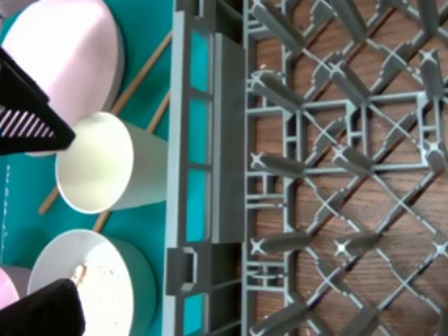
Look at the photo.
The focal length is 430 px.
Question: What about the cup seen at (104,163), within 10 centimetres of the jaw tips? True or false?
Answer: false

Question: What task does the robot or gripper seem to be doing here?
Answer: It seems to be sorting dishes, probably to put them into the rack.

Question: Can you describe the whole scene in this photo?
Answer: A grey plastic dish rack with rows of upright prongs sits on a brown wood-grain surface, filling the right side. On the left, pale cups or bowls, a light pinkish rounded dish and thin wooden sticks like chopsticks rest on a teal surface. Dark gripper parts show at the left edge.

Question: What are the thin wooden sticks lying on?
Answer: The teal surface

